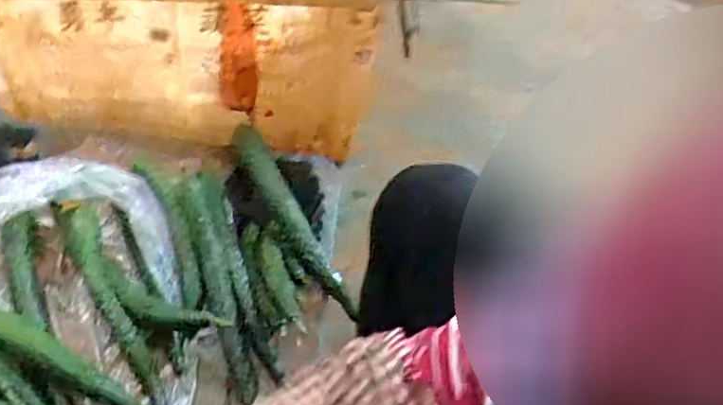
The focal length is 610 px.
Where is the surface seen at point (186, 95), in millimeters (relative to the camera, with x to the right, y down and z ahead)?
(-281, -172, 957)

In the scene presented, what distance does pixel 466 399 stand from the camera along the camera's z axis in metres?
0.275

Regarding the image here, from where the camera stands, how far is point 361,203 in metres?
1.073

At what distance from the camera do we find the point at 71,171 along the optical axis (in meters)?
0.728

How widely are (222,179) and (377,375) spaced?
64.2 centimetres

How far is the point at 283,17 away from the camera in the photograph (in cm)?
86.2

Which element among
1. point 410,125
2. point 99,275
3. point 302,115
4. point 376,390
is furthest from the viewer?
point 410,125

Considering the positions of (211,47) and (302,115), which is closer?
(211,47)

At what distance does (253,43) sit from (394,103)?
0.289 m

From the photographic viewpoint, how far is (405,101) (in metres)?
1.088

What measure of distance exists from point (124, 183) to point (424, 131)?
0.611m

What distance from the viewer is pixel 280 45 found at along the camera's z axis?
90.6 centimetres

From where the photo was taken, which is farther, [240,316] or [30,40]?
[30,40]

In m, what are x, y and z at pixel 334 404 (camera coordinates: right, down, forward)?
(-0.014, 0.097, 0.293)

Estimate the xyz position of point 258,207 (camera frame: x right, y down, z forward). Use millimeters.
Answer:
(-139, 7, 808)

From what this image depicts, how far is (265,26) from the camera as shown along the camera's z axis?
0.874 meters

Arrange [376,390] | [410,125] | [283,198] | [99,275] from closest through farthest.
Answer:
[376,390], [99,275], [283,198], [410,125]

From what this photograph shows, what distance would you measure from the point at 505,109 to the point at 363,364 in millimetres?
1014

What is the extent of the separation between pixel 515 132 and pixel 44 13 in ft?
2.973

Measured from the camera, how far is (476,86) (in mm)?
1166

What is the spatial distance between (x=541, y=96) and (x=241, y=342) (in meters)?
0.858

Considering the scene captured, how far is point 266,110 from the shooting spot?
3.291 ft

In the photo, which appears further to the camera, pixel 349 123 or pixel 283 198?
pixel 349 123
